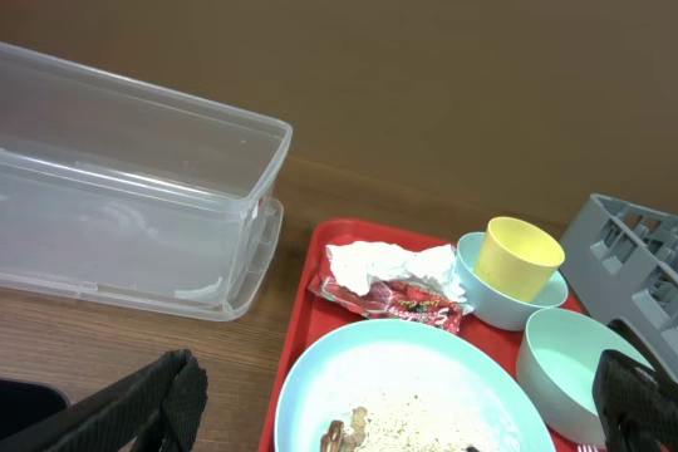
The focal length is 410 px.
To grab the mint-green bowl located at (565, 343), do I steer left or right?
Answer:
right
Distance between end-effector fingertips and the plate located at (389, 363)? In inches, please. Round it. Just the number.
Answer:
9
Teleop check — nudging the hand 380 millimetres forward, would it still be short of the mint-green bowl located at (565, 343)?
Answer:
Nope.
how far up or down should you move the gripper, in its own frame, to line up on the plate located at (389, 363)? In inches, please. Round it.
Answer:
6 down
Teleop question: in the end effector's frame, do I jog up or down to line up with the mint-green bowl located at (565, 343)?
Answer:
down
